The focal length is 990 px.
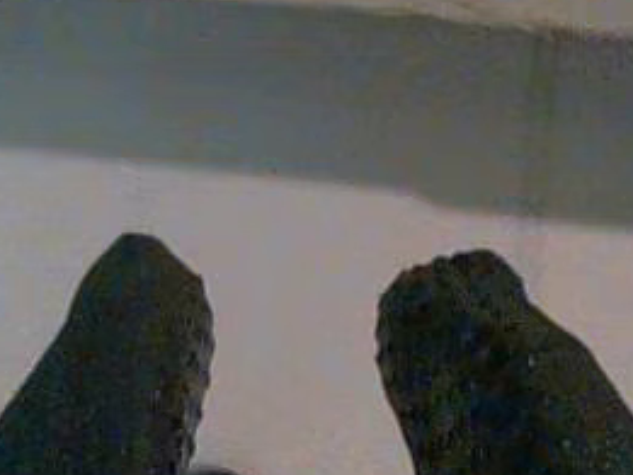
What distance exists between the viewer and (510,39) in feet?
2.066

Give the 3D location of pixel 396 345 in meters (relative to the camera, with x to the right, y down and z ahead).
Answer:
(0.008, 0.011, 0.105)

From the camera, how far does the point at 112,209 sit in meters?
0.639

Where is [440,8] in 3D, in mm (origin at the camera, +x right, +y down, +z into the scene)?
(68, -128, 548)

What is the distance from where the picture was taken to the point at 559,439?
0.232 ft

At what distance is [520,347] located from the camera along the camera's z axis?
0.080 m

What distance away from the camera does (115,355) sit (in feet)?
0.250

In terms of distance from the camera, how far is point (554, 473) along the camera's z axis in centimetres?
6.9

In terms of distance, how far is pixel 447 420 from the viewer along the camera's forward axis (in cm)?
8.9

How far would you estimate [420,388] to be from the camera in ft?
0.320

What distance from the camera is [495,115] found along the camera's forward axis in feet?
2.048

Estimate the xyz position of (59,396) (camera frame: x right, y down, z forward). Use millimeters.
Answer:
(-19, 12, 71)

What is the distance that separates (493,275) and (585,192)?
0.548m
